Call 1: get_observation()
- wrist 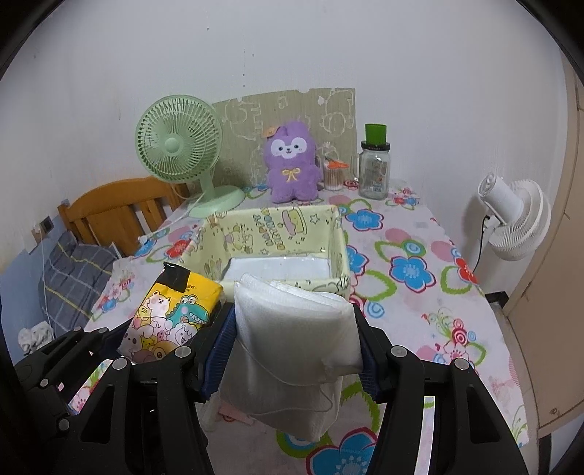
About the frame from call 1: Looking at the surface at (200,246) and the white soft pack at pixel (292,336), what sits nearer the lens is the white soft pack at pixel (292,336).
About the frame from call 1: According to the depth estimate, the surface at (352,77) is 0.46 metres from the camera.
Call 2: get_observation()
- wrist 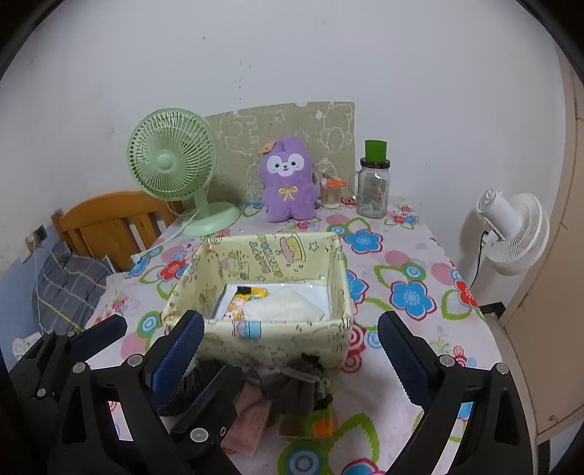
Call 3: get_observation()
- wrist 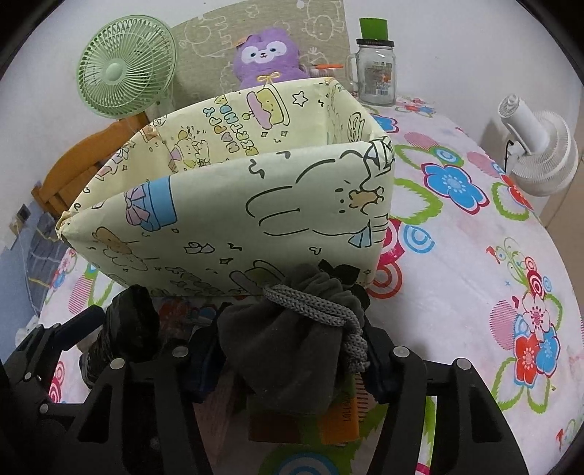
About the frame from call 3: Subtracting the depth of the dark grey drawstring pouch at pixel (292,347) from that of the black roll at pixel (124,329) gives 0.02 metres.
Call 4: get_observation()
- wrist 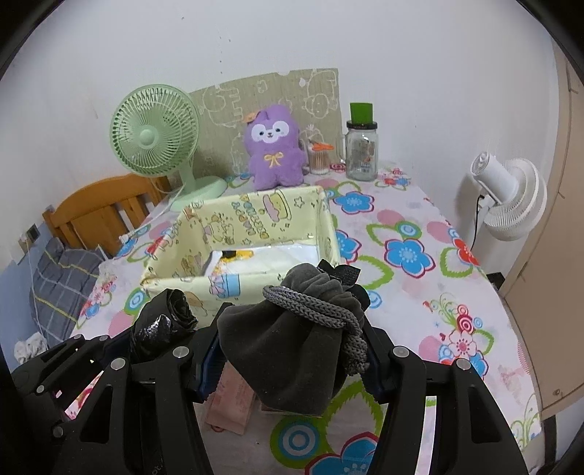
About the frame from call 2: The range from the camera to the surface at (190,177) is 0.42 metres.
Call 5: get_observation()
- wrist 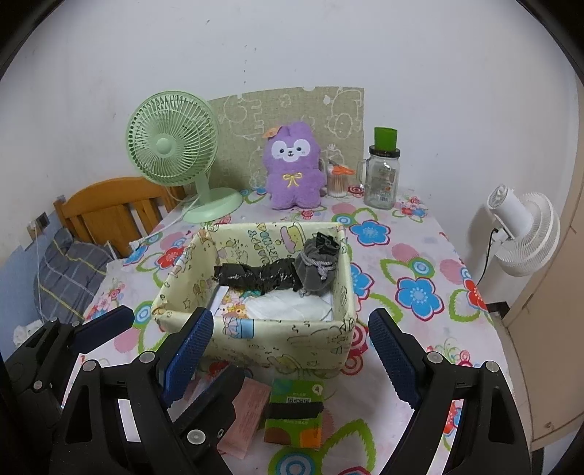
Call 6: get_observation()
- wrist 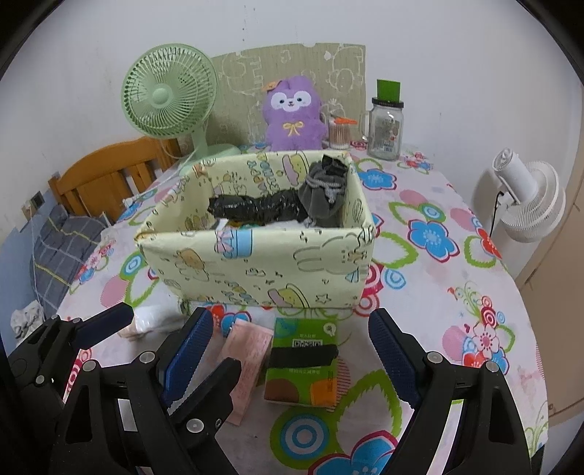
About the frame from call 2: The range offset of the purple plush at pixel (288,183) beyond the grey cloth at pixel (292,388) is 0.33 metres.
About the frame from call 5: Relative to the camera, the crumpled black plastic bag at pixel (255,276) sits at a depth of 0.27 metres.
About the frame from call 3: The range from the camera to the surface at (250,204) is 0.08 metres.
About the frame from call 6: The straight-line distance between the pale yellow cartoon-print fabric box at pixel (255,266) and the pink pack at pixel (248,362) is 0.08 metres.
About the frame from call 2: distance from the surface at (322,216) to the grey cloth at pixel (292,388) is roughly 0.44 metres
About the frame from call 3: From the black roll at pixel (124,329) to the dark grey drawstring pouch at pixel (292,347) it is 0.09 metres.
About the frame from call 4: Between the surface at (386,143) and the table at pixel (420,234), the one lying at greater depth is the surface at (386,143).
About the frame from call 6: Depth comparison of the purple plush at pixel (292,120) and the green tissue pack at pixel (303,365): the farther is the purple plush.
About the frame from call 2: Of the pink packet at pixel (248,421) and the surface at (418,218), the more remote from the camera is the surface at (418,218).
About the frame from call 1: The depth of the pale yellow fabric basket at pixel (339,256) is 0.23 metres.
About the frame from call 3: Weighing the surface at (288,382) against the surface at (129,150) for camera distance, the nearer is the surface at (288,382).
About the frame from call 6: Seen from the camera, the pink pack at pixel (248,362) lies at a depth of 0.17 metres.
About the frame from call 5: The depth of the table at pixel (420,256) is 0.36 metres.
